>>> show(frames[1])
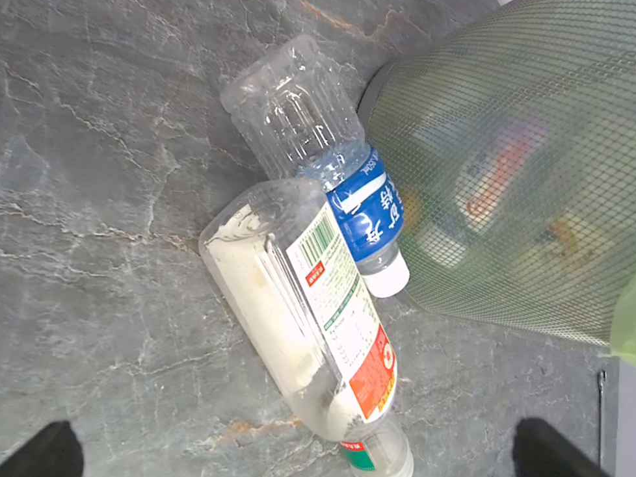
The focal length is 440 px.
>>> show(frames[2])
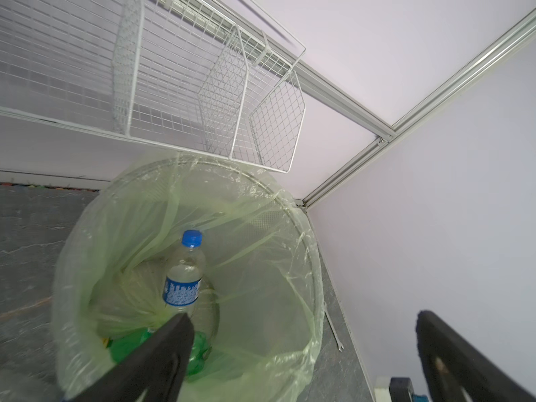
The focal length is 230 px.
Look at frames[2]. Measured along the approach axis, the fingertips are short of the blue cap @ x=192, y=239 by 20.0 centimetres.
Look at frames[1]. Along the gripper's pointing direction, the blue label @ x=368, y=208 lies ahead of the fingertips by 15.8 centimetres.
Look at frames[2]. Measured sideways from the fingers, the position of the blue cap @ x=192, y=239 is 15.1 centimetres to the left.
